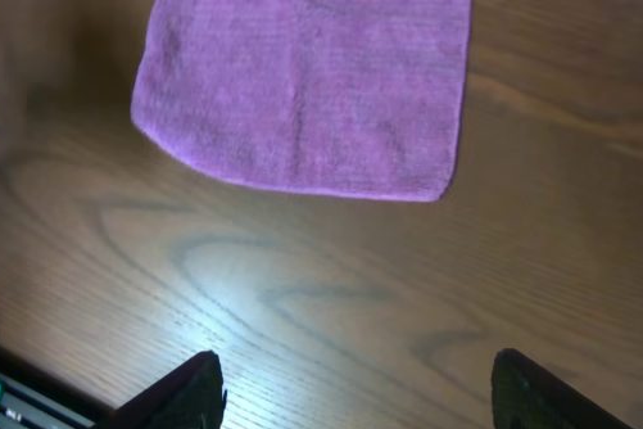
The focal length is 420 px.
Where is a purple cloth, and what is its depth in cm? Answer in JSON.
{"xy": [297, 91], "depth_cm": 36.6}
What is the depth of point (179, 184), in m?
0.383
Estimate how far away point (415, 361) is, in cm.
35.0
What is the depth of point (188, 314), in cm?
37.9
